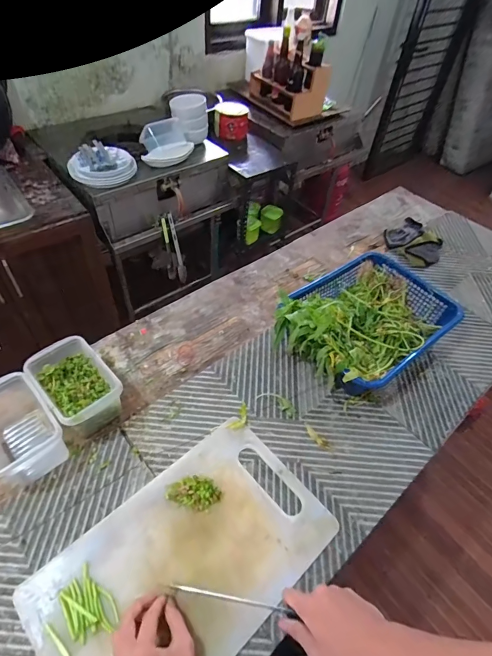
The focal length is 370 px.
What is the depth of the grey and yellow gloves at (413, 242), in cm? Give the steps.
Endpoints: (386, 229), (436, 263)
Actual size ≈ 16.6 cm
Size in pixels = √((436 - 386)² + (263 - 229)²) = 60 px
Distance from the camera = focal length · actual size / size in pixels = 370 · 16.6 / 60 = 102.4 cm
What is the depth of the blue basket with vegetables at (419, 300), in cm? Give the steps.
Endpoints: (344, 381), (463, 309)
Actual size ≈ 28.6 cm
Size in pixels = √((463 - 344)² + (381 - 309)²) = 139 px
Distance from the camera = focal length · actual size / size in pixels = 370 · 28.6 / 139 = 76.1 cm
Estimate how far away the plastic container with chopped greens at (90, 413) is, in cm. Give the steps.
Endpoints: (50, 346), (106, 424)
Actual size ≈ 16.9 cm
Size in pixels = √((106 - 50)² + (424 - 346)²) = 96 px
Distance from the camera = focal length · actual size / size in pixels = 370 · 16.9 / 96 = 65.1 cm
